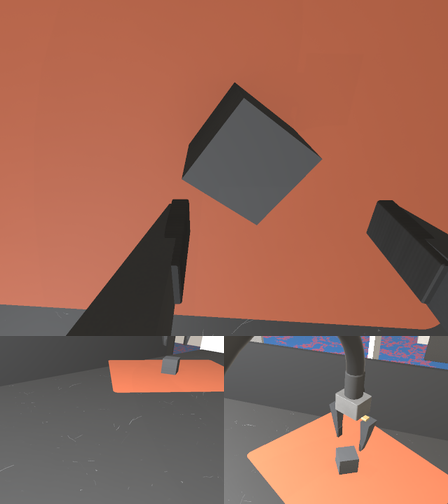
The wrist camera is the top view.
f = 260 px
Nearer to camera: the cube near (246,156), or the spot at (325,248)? The cube near (246,156)
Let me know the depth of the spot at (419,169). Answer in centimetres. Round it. 23 centimetres
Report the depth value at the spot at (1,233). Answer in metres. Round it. 0.24 metres
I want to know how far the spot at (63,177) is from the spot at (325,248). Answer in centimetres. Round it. 25 centimetres
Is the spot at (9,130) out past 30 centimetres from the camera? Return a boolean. False
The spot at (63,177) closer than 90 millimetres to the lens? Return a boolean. False
